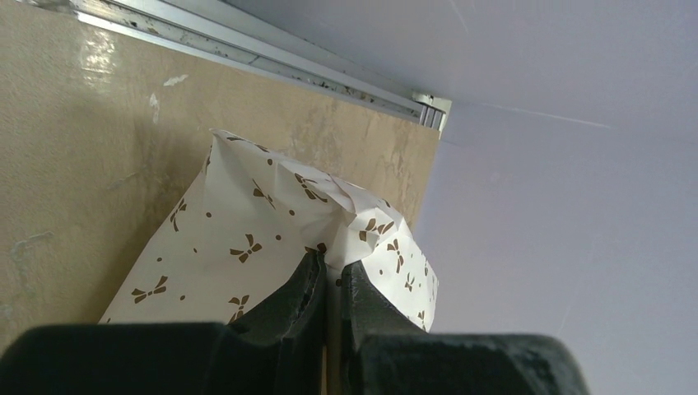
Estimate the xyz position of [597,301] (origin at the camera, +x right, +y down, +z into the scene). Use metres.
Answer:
(0.316, 0.130, 0.455)

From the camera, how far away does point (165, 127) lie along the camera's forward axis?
204 mm

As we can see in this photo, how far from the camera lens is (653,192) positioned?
42.0 cm

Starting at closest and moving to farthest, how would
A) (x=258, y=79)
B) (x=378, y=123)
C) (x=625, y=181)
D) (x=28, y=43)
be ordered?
(x=28, y=43), (x=258, y=79), (x=378, y=123), (x=625, y=181)

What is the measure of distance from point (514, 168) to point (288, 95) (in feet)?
1.209

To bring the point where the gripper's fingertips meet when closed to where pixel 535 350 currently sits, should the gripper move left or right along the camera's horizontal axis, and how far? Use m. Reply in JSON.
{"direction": "right", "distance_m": 0.025}

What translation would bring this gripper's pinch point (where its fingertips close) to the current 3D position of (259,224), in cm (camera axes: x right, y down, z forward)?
(-3.8, -1.3, 2.1)

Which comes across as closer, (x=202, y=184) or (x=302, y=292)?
(x=302, y=292)

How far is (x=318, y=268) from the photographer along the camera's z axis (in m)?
0.121

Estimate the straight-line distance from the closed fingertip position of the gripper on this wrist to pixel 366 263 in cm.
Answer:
1.4

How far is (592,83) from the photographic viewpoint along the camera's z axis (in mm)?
284

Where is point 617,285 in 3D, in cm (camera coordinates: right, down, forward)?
(33.3, 10.6, 44.2)

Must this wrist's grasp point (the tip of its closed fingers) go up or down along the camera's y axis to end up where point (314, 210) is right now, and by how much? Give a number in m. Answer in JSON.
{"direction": "up", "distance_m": 0.020}

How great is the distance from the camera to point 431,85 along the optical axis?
0.445m

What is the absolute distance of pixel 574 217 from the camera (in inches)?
18.39

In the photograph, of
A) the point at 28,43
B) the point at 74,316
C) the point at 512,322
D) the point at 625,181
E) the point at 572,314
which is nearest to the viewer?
the point at 28,43

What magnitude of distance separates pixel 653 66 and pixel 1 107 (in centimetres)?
34.4

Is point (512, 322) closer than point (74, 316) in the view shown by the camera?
No

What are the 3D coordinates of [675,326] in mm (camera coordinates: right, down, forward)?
(378, 147, 413)

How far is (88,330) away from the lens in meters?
0.035

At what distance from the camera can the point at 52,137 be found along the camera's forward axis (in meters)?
0.163

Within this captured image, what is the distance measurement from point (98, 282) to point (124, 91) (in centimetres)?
10.8

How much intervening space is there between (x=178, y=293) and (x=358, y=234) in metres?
0.107

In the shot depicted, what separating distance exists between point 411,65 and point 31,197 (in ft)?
1.031

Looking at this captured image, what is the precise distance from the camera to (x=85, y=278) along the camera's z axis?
19.3 cm

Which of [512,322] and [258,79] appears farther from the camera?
[512,322]

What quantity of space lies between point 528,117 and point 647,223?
0.196 meters
